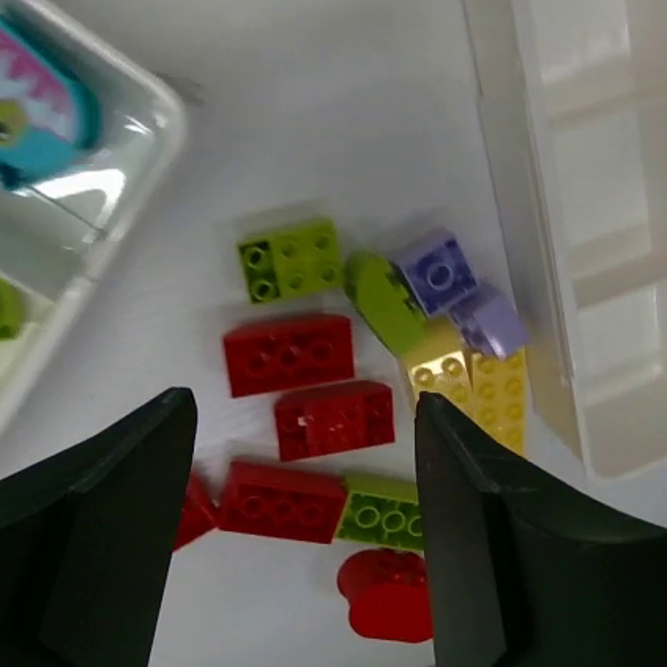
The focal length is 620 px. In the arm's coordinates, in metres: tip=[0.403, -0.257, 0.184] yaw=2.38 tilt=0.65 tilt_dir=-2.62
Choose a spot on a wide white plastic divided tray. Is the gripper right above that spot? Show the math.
Wide white plastic divided tray: at (606, 49)
Going straight down, the gripper lands at: (239, 281)
Error right in the picture ~ 0.186 m
Error up in the picture ~ 0.114 m
Picture right, in the arm's axes = (cos(yaw), sin(yaw)) = (cos(2.38), sin(2.38)) = (-0.724, 0.690)
Picture up, in the arm's axes = (-sin(yaw), cos(yaw)) = (-0.690, -0.724)
Move = error right * picture right + error up * picture up = 0.186 * (-0.724, 0.690) + 0.114 * (-0.690, -0.724) = (-0.213, 0.046) m
Target = tip + move = (0.403, -0.257) + (-0.213, 0.046) = (0.190, -0.211) m
Distance to move = sqrt((-0.213)**2 + 0.046**2) = 0.218 m
Lined up (within 0.02 m)? 0.218 >= 0.02, so no
